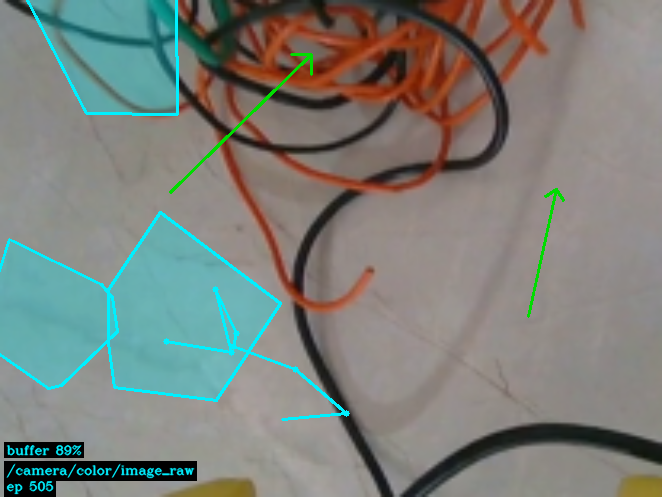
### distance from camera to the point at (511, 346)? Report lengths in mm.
Its depth is about 158 mm.

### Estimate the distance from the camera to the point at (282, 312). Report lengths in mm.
The camera is 181 mm from the point at (282, 312).

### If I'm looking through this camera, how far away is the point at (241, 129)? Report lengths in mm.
188 mm, roughly.

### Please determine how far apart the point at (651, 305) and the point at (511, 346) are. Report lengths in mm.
Estimated: 31 mm.

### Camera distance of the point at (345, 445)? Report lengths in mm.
Looks like 173 mm.

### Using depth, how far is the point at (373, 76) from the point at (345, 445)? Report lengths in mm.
It's about 85 mm.

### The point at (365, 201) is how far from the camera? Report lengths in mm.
Approximately 174 mm.

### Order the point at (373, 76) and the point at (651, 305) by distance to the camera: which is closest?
The point at (651, 305) is closer.

